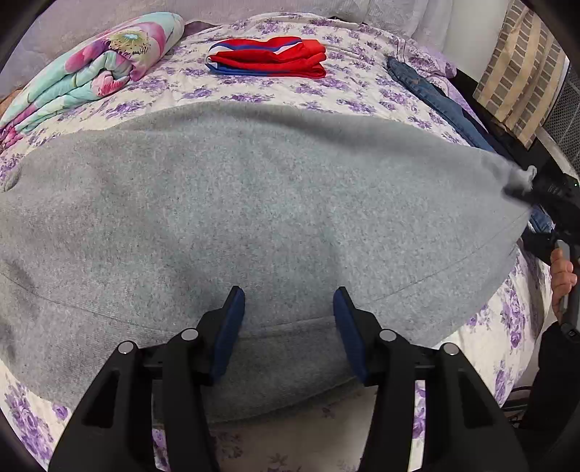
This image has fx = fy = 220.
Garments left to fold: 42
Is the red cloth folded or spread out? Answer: The red cloth is folded.
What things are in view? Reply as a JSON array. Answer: ["grey fabric", "floral bedspread", "red and blue folded cloth", "pastel multicoloured fabric", "dark blue fabric", "black gripper fingers", "hand"]
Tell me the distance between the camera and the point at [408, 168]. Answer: Around 18.4 cm
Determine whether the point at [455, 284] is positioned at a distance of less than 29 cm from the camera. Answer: Yes
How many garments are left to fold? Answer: 42 garments
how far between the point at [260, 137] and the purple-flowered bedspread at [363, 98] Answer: Around 25.5 cm
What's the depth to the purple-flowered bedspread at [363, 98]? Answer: Around 30.7 cm
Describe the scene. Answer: A large grey piece of fabric is spread across a bed with a white and purple floral cover. Behind it are a folded red and blue cloth and a colourful pastel bundle. Black gripper fingers show at the bottom, and a hand and a blurry dark gripper are at the right edge.
